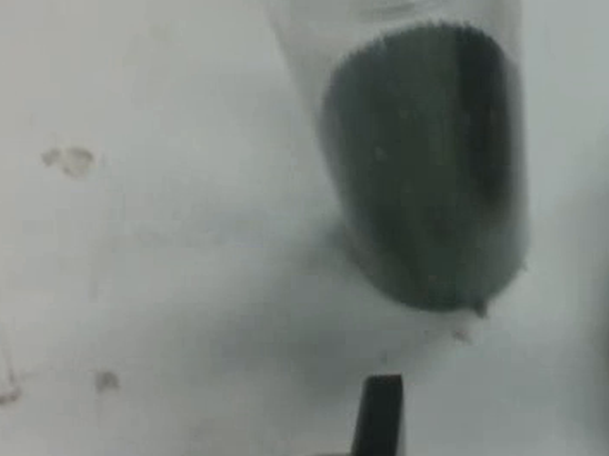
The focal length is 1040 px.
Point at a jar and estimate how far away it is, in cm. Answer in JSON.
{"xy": [396, 66], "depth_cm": 24.8}
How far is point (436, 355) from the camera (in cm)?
35.9
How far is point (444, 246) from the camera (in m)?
0.325
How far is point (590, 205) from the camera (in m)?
0.383
